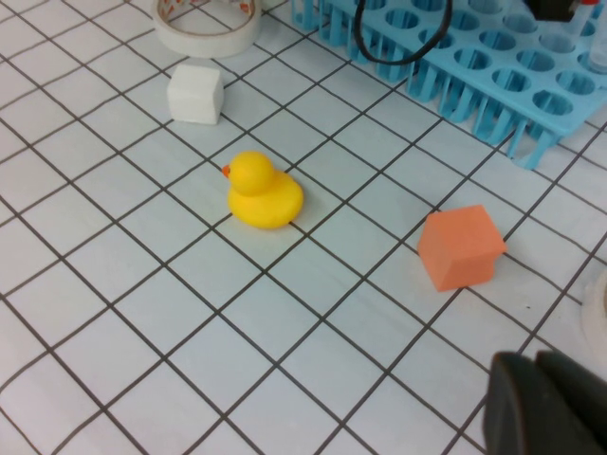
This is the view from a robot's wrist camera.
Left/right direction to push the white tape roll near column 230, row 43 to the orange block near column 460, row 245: right.
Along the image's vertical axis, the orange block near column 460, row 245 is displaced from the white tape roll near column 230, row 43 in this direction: down.
